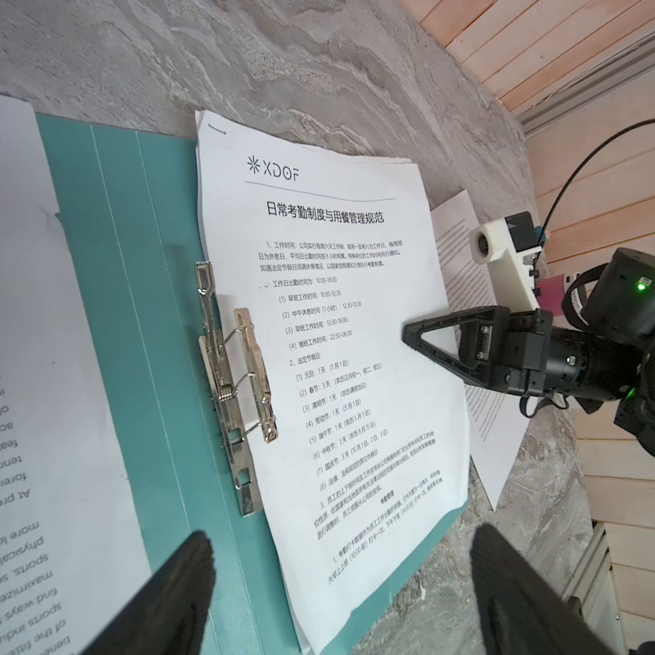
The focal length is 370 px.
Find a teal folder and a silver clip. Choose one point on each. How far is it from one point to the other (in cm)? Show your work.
Teal folder: pixel (124, 173), depth ≈ 18.7 cm
Silver clip: pixel (212, 342), depth ≈ 20.0 cm
Gap in the image plane ≈ 9.0 cm
Depth gap = 20.0 - 18.7 = 1.3 cm
Distance = √(gap in the image plane² + depth gap²) = √(9.0² + 1.3²) = 9.1 cm
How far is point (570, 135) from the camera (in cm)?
69.3
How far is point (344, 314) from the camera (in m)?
0.280
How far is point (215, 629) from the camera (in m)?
0.185
